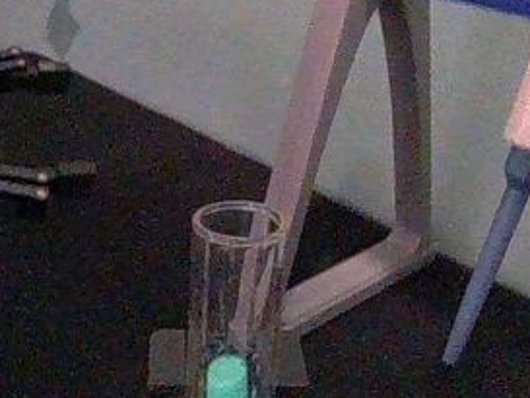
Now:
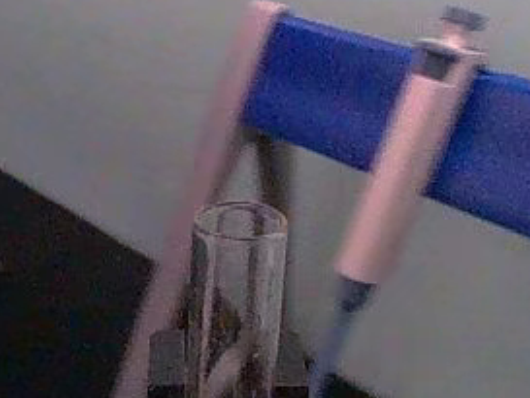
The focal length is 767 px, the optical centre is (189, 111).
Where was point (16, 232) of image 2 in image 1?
[118, 144]
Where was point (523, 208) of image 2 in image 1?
out of view
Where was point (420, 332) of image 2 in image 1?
out of view
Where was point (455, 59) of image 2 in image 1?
out of view
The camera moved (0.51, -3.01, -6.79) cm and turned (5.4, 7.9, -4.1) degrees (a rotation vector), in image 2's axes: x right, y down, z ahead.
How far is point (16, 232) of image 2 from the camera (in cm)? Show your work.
In image 1: (118, 144)
Lens distortion: small
Without the rotation = (118, 144) rotated by (-5.4, -7.9, 4.1) degrees = (3, 209)
Parallax in y = 209 - 232 = -23 px
Pixels from centre = 209 - 111 = 98 px
Depth = (focal length * move down - pixels from centre * move ahead) / parallax = (767 * (-3.01) - 98 * (-6.79)) / (-23) = (-2308.67 - (-665.42)) / (-23) = -1643.25 / (-23) = 71.4 cm
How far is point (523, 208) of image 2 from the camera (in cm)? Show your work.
In image 1: out of view, so can't triangulate
Depth ≈ 34.4 cm
